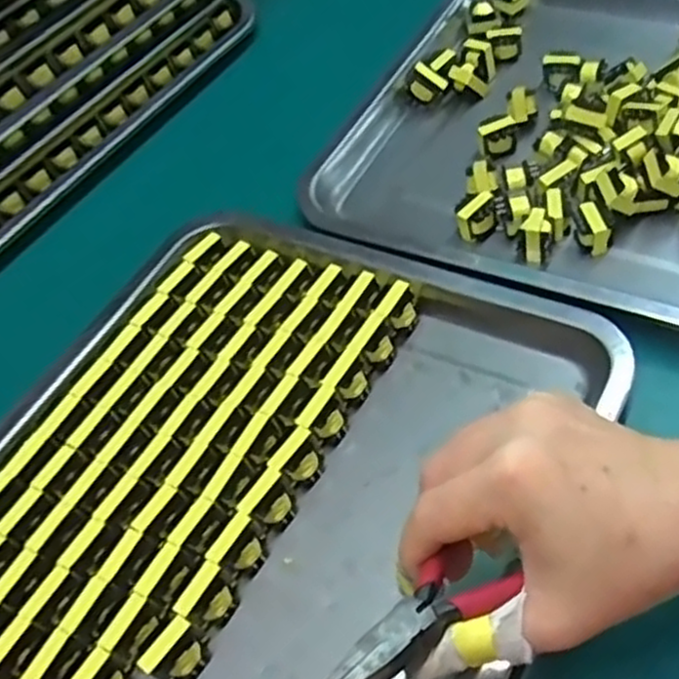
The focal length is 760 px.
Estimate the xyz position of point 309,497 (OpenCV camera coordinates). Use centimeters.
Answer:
(-1.4, 7.8, 38.1)

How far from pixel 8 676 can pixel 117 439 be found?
11.4 cm

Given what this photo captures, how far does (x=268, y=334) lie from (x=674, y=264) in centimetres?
22.8

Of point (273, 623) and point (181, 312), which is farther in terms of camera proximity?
point (181, 312)

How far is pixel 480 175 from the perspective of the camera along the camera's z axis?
451 mm

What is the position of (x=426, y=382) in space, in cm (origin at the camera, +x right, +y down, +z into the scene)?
(4.7, 2.3, 39.9)

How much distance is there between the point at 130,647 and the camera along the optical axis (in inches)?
13.34

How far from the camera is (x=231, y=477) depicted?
373mm

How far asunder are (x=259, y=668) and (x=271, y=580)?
1.57 inches

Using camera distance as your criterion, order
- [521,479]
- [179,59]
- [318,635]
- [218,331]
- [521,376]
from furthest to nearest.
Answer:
1. [179,59]
2. [218,331]
3. [521,376]
4. [318,635]
5. [521,479]

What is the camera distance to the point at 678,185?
406 millimetres

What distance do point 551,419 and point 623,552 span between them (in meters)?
0.048

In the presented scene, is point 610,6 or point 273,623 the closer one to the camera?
point 273,623

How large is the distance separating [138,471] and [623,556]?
0.805 feet

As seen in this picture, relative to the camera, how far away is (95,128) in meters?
0.578

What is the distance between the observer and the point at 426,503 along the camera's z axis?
0.252 metres

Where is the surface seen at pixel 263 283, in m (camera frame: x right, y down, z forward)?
(-0.041, -0.031, 0.444)

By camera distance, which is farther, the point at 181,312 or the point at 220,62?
the point at 220,62

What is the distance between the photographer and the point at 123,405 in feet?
1.367

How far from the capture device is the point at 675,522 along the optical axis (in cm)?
22.2

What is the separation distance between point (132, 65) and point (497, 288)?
0.343m

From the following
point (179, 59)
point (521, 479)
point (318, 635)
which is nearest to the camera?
point (521, 479)

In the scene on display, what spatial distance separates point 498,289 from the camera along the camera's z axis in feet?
1.325
